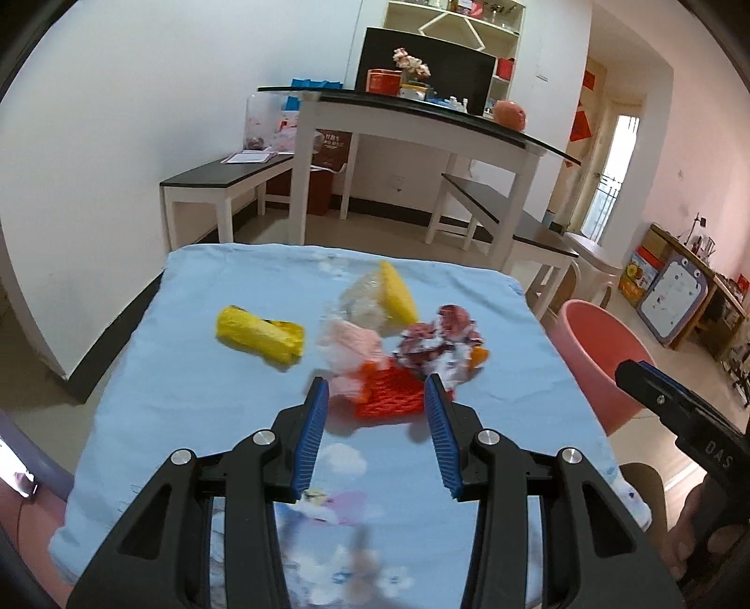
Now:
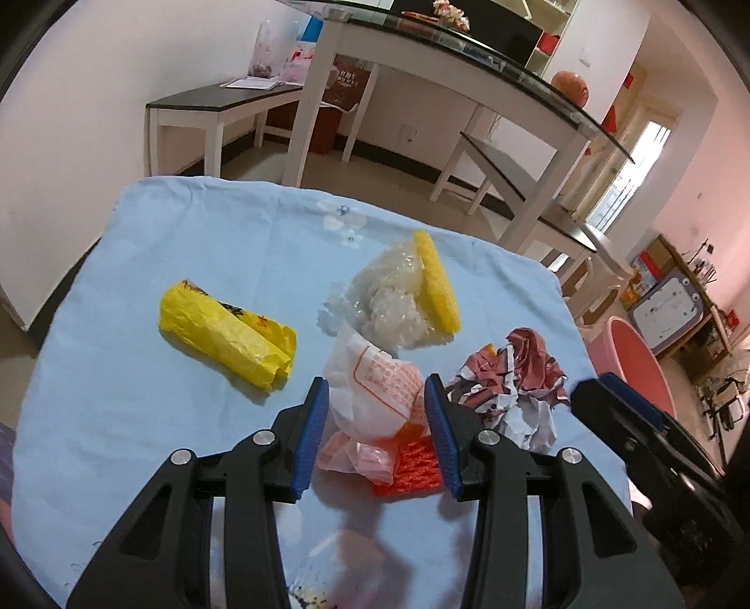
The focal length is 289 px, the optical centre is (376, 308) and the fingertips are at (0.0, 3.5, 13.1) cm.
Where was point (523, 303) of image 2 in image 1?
[480, 303]
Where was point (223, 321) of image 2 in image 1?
[258, 323]
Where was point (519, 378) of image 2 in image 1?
[446, 334]
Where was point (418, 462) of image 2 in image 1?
[384, 394]
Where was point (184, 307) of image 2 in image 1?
[234, 318]
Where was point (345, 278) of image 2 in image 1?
[334, 297]
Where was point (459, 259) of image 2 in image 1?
[422, 278]
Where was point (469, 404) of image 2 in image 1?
[408, 348]
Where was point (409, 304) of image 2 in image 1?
[373, 304]
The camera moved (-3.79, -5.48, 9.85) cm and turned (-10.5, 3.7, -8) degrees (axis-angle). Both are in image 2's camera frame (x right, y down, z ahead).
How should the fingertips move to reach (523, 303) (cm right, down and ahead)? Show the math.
Match in image 1: (480, 303)
Lens distortion: too large to triangulate
Estimated depth: about 29.0 cm
Right of the camera: about 16.2 cm
Down from the camera: about -0.6 cm
From the fingertips = (right, down, depth) - fingertips = (16.2, -0.6, 29.0) - (0.0, 3.5, 13.1) = (16.2, -4.1, 15.9) cm
Between the fingers? no
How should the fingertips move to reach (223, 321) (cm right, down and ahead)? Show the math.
Match in image 1: (258, 323)
Lens distortion: large, but it has little effect on this depth
Without the rotation = (258, 323) rotated by (10.5, -3.7, 8) degrees = (237, 251)
Parallax in y = 251 - 321 = -70 px
Pixels from centre = 251 - 308 = -57 px
Depth = (focal length * move down - pixels from centre * move ahead) / parallax = (289 * (-5.48) - (-57) * 9.85) / (-70) = (-1583.72 - (-561.45)) / (-70) = -1022.27 / (-70) = 14.6 cm
Right of the camera: about -8.6 cm
Down from the camera: about 0.7 cm
From the fingertips = (right, down, depth) - fingertips = (-8.6, 0.7, 14.6) - (0.0, 3.5, 13.1) = (-8.6, -2.8, 1.5) cm
Between the fingers? no
